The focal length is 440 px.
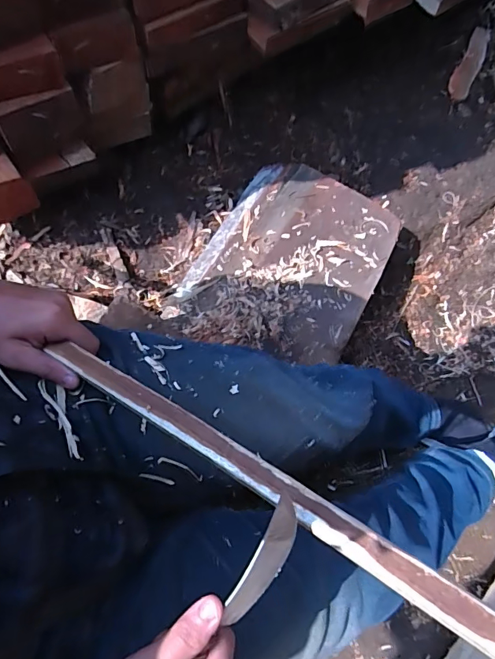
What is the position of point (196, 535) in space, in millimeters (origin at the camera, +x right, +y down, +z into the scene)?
(-50, 201, 428)

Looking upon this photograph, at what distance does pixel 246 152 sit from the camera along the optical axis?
985 mm

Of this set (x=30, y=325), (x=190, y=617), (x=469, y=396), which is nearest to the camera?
(x=190, y=617)

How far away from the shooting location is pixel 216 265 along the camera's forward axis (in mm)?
825

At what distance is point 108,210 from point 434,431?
79.3cm

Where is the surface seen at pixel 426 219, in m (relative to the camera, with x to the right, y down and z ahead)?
(0.420, -0.258, 1.029)

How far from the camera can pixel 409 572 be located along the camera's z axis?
25.5cm

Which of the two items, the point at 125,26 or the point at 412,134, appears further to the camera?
the point at 412,134

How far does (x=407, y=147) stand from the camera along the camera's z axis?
1.060 metres

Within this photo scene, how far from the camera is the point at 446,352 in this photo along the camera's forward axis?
101.0 centimetres

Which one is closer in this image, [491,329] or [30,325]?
[30,325]

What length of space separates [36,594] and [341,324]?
63.1 centimetres

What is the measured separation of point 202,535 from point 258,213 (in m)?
0.617

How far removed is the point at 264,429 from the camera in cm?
45.9

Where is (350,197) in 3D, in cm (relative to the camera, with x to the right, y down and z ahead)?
(20.7, -26.6, 88.5)

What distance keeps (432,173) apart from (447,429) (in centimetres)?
60.4

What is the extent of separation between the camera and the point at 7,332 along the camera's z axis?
0.364m

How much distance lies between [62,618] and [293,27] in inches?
35.49

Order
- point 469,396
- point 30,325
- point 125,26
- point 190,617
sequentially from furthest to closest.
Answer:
point 469,396 > point 125,26 > point 30,325 > point 190,617

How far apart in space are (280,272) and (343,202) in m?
0.203

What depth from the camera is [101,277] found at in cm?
87.1

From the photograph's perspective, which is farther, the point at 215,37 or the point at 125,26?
the point at 215,37

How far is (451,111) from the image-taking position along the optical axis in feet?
3.602
